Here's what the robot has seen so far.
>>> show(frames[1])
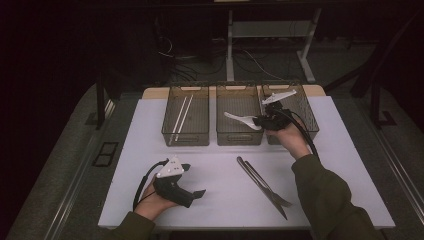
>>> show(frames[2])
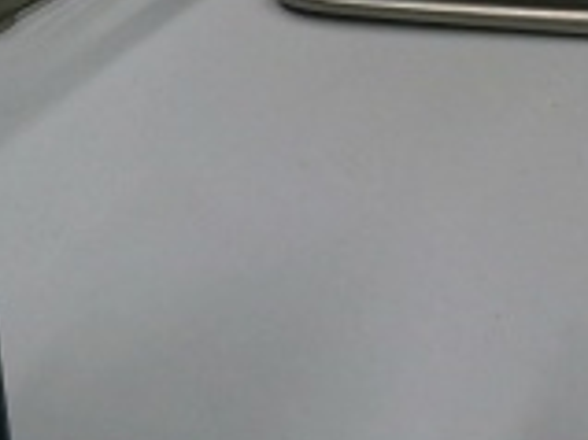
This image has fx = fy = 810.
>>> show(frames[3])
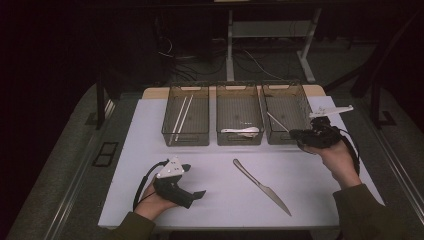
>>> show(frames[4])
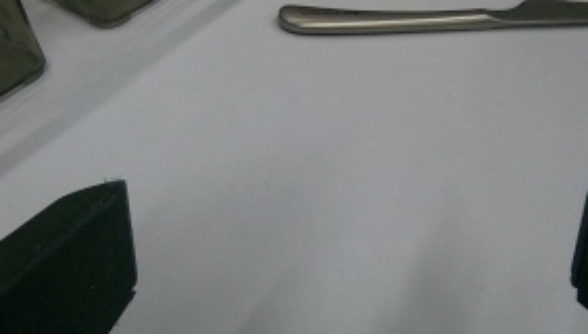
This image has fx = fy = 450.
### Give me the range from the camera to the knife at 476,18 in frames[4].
231 millimetres.

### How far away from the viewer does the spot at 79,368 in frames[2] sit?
154 millimetres.

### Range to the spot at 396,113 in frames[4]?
193 millimetres.

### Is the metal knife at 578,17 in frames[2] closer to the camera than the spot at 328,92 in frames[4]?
No.

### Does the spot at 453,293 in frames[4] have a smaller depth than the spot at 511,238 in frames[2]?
Yes.

